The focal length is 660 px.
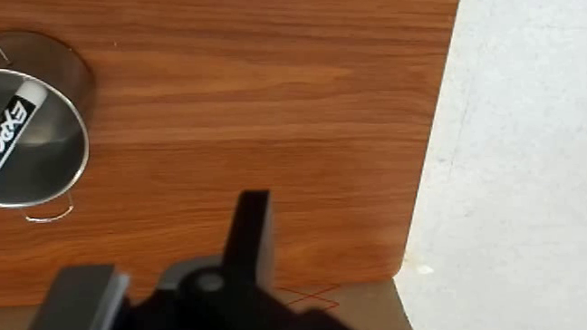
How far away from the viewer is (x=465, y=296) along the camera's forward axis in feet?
5.55

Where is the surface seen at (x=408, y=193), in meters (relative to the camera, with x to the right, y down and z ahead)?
(0.096, 0.024, 0.553)

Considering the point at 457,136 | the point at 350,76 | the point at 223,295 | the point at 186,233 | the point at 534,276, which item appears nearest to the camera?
the point at 223,295

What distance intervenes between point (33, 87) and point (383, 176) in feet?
0.88

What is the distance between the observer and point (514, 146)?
142.9cm

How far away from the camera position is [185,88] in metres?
0.47

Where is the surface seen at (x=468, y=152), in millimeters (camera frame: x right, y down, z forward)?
(382, -27, 1424)

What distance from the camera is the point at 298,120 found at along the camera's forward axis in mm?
497

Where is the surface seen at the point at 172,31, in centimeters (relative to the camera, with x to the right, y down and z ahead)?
(-8.0, -8.9, 44.4)

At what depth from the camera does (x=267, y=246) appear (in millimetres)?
144

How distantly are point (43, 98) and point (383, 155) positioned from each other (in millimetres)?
250

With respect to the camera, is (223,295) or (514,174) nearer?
(223,295)

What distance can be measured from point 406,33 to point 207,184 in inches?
7.53

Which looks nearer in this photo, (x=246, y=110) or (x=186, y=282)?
(x=186, y=282)

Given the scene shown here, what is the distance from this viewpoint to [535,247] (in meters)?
1.62

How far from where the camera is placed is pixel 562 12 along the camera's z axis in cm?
125.6

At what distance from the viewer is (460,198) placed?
149.7 centimetres

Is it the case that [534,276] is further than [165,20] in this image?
Yes

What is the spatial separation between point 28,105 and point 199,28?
0.12 m

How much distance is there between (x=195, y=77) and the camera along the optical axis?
0.47m

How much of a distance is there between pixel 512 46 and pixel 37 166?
105.7cm

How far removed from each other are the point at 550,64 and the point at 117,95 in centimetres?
108.3

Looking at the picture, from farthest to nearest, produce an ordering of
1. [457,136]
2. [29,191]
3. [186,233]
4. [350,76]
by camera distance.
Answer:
[457,136] → [186,233] → [350,76] → [29,191]
